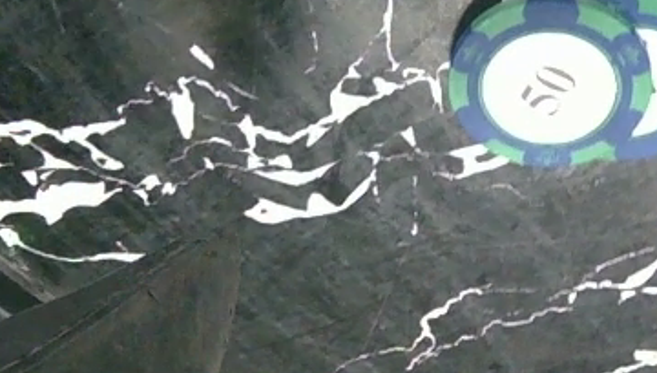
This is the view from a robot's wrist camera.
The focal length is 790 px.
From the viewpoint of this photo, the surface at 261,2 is 15.7 cm away.
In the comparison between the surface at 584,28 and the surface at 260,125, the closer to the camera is the surface at 584,28.
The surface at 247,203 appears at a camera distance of 19.6 cm.
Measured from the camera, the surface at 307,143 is 17.9 cm away.
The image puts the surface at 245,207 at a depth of 19.8 cm.
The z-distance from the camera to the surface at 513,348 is 21.5 cm.
